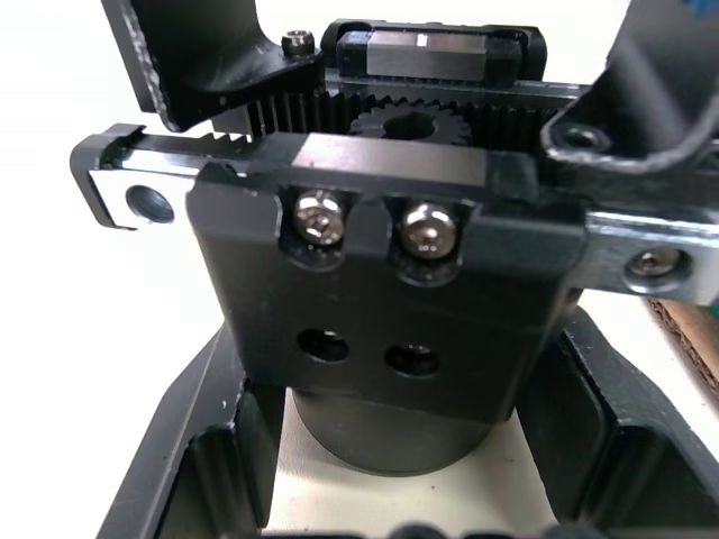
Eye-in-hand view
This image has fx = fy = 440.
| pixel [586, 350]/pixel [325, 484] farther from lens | pixel [325, 484] |
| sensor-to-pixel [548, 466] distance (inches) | 3 |
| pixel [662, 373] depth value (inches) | 4 |
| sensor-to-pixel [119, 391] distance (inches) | 4 |
